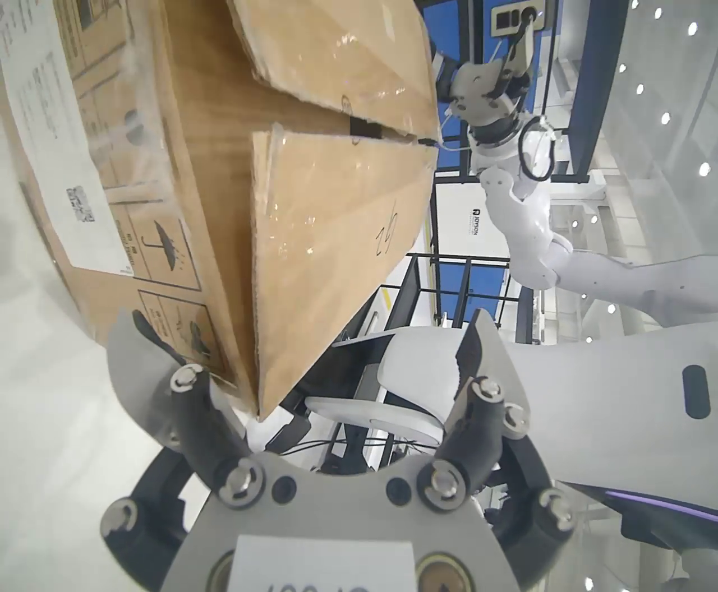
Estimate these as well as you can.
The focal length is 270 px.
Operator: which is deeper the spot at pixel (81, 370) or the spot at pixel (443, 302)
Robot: The spot at pixel (443, 302).
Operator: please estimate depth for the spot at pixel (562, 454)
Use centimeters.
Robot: 35.8 centimetres.
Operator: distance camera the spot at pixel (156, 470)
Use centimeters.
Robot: 7.4 centimetres.
